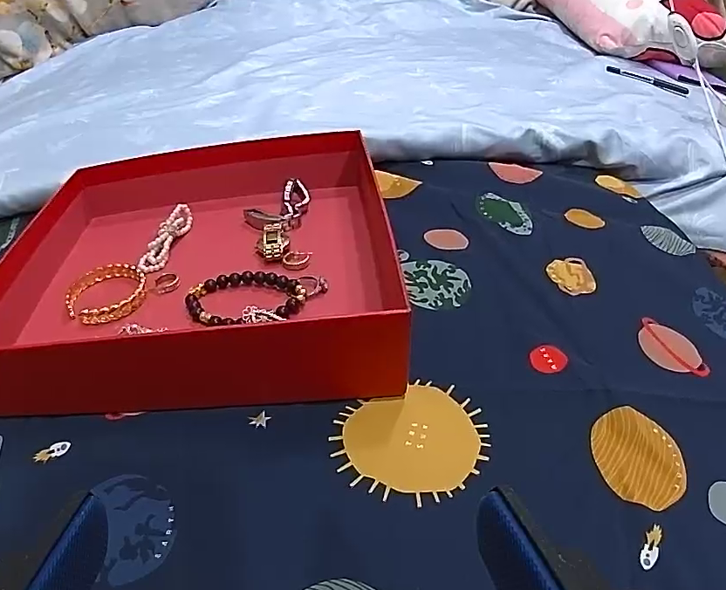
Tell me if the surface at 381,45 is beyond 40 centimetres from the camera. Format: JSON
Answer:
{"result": true}
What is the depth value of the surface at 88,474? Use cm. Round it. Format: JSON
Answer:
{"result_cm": 22}
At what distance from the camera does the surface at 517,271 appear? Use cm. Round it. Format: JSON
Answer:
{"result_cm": 34}
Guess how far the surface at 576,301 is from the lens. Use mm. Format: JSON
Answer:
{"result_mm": 314}
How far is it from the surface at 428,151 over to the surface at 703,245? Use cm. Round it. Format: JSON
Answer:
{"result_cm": 30}
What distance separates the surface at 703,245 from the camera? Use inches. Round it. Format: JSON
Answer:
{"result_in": 19}
